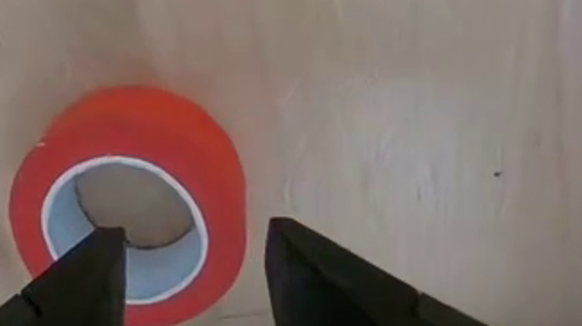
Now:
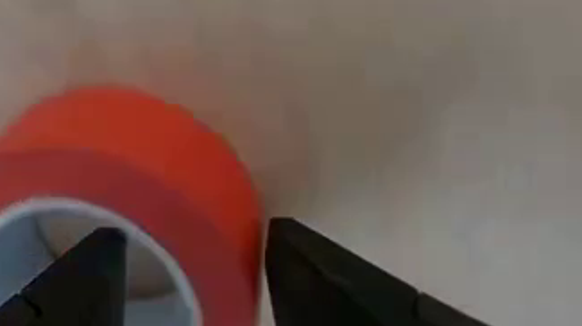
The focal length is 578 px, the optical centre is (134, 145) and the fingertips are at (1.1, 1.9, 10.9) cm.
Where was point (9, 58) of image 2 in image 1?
[77, 56]
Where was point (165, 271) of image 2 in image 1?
[189, 210]
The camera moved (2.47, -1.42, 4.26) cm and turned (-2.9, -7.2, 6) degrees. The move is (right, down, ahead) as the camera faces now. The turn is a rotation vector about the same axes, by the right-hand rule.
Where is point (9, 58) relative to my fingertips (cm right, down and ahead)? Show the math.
Match in image 1: (77, 56)
Lens distortion: small
Corrected for the turn = (77, 56) rotated by (2.9, 7.2, -6) degrees = (139, 29)
Shift in x = 139 − 9 = 130 px
Pixels from centre = 139 − 134 = 5 px
Depth = (focal length × move right − pixels from centre × move ahead) / shift = (578 × 2.47 − 5 × 4.26) / 130 = (1427.66 − 21.3) / 130 = 1406.36 / 130 = 10.8 cm
Right of the camera = (x − centre x) × depth / focal length = (9 − 134) × 10.8 / 578 = -2.3 cm
Down from the camera = (y − centre y) × depth / focal length = (58 − 145) × 10.8 / 578 = -1.6 cm
From the fingertips = (right, down, depth) − fingertips = (-2.3, -1.6, 10.8) − (1.1, 1.9, 10.9) = (-3.4, -3.5, -0.1) cm
If I closed now, would that point be between the fingertips? no
